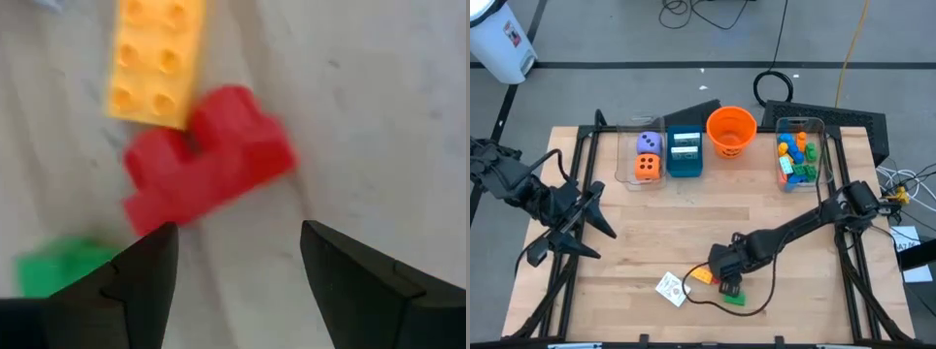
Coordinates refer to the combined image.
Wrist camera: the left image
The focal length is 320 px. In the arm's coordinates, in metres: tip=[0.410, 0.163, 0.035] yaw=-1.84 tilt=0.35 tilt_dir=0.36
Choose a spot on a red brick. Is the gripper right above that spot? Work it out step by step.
Red brick: at (206, 157)
Spot straight below the gripper: (246, 217)
Gap right in the picture: about -0.012 m
Gap up in the picture: about 0.026 m
Picture right, in the arm's axes = (cos(yaw), sin(yaw)) = (cos(-1.84), sin(-1.84)) = (-0.266, -0.964)
Picture up, in the arm's axes = (-sin(yaw), cos(yaw)) = (0.964, -0.266)
Move = gap right * picture right + gap up * picture up = -0.012 * (-0.266, -0.964) + 0.026 * (0.964, -0.266) = (0.028, 0.005) m
New position = tip + move = (0.410, 0.163) + (0.028, 0.005) = (0.438, 0.168) m
Distance to move = sqrt(0.028^2 + 0.005^2) = 0.028 m
Lined up (within 0.02 m)? 0.028 >= 0.02, so no
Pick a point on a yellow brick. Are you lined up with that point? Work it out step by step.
Yellow brick: at (155, 60)
Spot straight below the gripper: (246, 217)
Gap right in the picture: about -0.032 m
Gap up in the picture: about 0.062 m
Picture right, in the arm's axes = (cos(yaw), sin(yaw)) = (cos(-1.84), sin(-1.84)) = (-0.266, -0.964)
Picture up, in the arm's axes = (-sin(yaw), cos(yaw)) = (0.964, -0.266)
Move = gap right * picture right + gap up * picture up = -0.032 * (-0.266, -0.964) + 0.062 * (0.964, -0.266) = (0.068, 0.014) m
New position = tip + move = (0.410, 0.163) + (0.068, 0.014) = (0.478, 0.177) m
Distance to move = sqrt(0.068^2 + 0.014^2) = 0.069 m
Lined up (within 0.02 m)? 0.069 >= 0.02, so no
